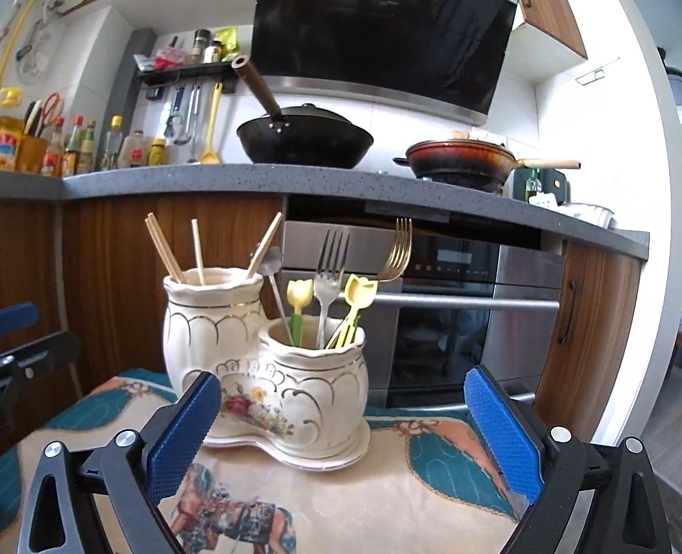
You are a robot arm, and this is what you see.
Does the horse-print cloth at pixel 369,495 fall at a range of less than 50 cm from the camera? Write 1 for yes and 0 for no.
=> 1
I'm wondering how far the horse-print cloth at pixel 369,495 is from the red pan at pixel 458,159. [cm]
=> Approximately 73.1 cm.
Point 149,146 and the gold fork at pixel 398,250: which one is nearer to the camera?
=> The gold fork at pixel 398,250.
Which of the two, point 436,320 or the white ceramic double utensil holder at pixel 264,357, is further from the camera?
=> Point 436,320.
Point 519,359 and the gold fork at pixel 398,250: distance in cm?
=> Approximately 49.1 cm.
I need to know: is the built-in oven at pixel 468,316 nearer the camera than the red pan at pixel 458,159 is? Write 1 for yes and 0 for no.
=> 1
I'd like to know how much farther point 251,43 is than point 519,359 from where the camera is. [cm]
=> Approximately 21.4 cm.
